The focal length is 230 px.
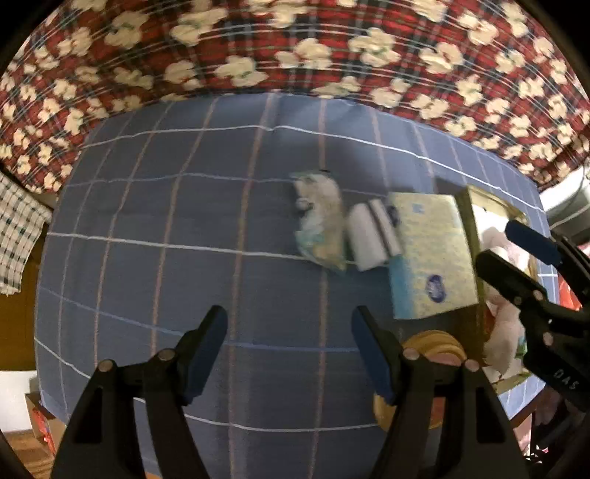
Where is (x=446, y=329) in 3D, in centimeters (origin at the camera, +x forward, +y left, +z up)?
(22.0, -19.9, -9.8)

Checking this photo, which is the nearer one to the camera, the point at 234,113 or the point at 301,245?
the point at 301,245

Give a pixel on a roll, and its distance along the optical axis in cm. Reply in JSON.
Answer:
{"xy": [369, 236], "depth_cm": 19.1}

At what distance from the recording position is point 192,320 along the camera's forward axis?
208mm

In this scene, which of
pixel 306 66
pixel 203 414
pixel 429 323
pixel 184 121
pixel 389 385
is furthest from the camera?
pixel 184 121

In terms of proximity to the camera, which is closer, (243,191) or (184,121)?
(243,191)

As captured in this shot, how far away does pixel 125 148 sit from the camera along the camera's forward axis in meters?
0.269

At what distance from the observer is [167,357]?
2.76 inches

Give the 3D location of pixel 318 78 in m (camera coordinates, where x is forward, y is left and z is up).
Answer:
(0.271, -0.046, 0.269)

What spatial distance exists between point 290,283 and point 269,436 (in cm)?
17.0

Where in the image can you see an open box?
[490, 206]

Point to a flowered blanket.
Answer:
(295, 48)

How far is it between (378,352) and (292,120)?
0.319 m

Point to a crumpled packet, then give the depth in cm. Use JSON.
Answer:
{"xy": [319, 217], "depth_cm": 21.8}

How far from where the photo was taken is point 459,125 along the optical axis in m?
0.310

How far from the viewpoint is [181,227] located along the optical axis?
9.25 inches

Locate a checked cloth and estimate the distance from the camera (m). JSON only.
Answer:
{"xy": [184, 240], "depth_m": 0.231}

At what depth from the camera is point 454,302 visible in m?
0.175

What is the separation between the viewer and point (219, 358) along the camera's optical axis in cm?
19.9

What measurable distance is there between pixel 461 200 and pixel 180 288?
1.213 ft

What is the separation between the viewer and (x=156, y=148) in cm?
26.9

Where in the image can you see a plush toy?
(503,324)

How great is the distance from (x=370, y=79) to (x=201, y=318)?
16.04 inches
